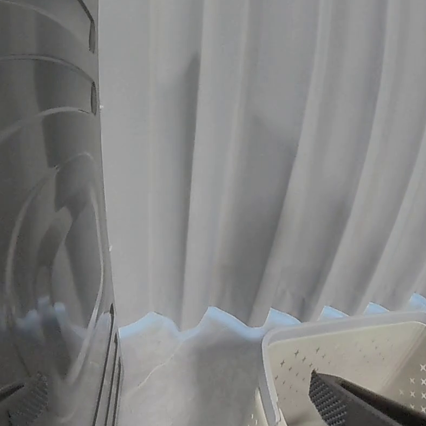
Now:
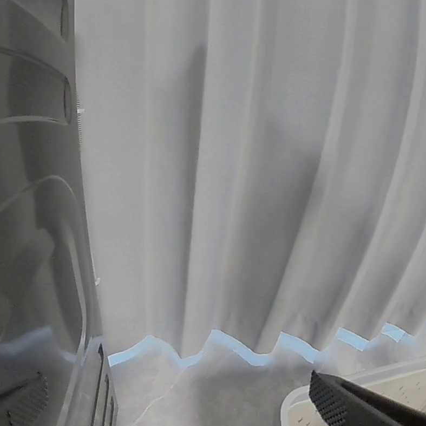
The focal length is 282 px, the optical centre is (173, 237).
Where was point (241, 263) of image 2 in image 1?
[233, 243]
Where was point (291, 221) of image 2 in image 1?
[275, 203]
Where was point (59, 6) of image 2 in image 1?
[88, 26]
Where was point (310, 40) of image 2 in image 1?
[289, 48]
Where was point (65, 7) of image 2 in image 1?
[93, 27]
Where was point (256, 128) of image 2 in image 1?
[244, 123]
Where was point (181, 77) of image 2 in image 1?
[180, 81]
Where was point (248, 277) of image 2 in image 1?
[239, 255]
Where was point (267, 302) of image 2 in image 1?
[257, 278]
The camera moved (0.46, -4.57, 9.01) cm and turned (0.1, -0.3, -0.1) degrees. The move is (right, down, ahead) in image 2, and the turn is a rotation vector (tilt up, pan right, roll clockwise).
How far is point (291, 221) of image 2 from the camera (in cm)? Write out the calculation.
Match in image 1: (275, 203)
Lens distortion: too large to triangulate
Depth ~ 55.7 cm
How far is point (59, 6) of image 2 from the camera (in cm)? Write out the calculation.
Match in image 1: (88, 26)
Lens distortion: too large to triangulate
Depth ~ 20.5 cm
